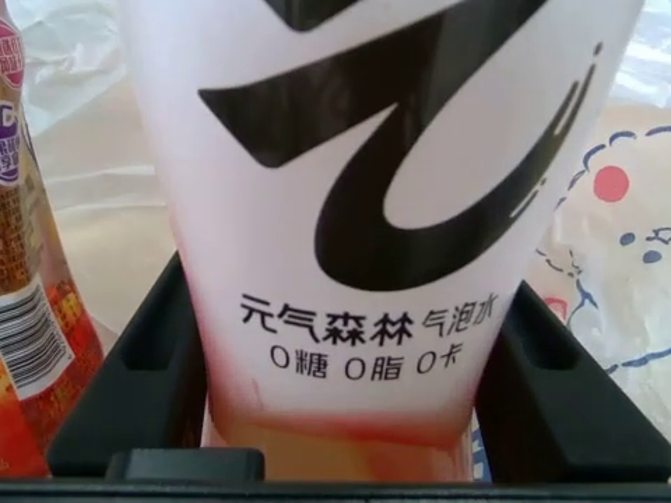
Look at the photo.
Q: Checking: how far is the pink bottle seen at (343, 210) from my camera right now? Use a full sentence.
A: The pink bottle seen at (343, 210) is at a depth of 5.3 centimetres.
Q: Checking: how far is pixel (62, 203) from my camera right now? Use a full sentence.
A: Pixel (62, 203) is at a depth of 21.7 centimetres.
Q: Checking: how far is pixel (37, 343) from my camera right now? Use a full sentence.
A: Pixel (37, 343) is at a depth of 13.2 centimetres.
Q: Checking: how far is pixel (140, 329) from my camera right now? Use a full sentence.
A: Pixel (140, 329) is at a depth of 8.7 centimetres.
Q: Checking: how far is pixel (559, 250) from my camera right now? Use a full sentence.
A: Pixel (559, 250) is at a depth of 16.7 centimetres.
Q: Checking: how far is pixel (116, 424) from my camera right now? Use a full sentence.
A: Pixel (116, 424) is at a depth of 6.9 centimetres.
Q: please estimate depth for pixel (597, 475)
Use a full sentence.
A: Pixel (597, 475) is at a depth of 6.8 centimetres.
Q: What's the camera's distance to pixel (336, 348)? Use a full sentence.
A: As far as I can tell, pixel (336, 348) is 6.6 centimetres from the camera.
